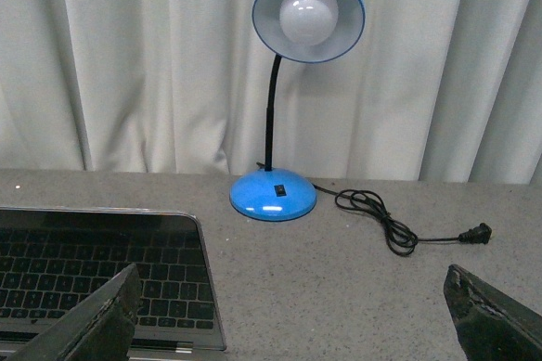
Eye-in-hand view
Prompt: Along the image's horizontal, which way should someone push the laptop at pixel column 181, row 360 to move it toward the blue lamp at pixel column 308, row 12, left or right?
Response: right

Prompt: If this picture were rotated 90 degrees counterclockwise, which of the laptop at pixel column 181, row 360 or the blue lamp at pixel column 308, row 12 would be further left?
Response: the blue lamp

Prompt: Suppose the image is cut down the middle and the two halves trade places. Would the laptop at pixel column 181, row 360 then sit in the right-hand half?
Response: yes

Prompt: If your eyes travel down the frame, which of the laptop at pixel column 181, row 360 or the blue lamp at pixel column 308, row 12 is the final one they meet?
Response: the laptop

